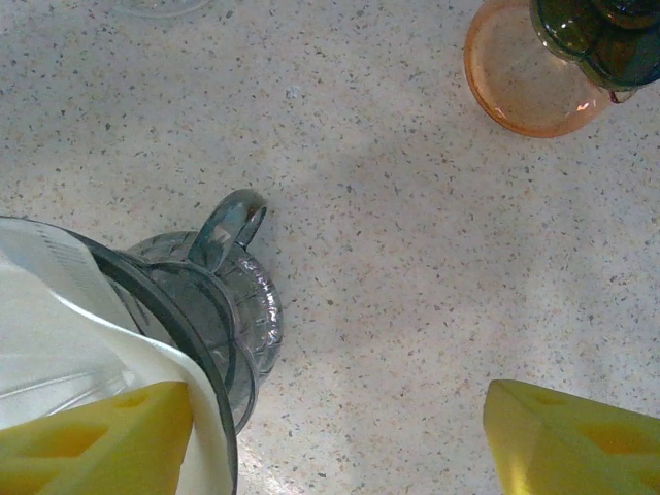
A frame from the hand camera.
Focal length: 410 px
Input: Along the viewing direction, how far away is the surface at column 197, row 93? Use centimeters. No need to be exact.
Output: 26cm
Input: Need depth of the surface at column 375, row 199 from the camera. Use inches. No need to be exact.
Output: 10in
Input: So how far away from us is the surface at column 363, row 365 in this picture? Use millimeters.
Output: 261mm
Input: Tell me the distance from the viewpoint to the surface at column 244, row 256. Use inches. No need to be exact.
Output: 10in
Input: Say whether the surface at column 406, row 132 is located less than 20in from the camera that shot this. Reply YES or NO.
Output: YES
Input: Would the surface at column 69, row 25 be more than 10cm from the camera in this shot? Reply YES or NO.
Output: YES
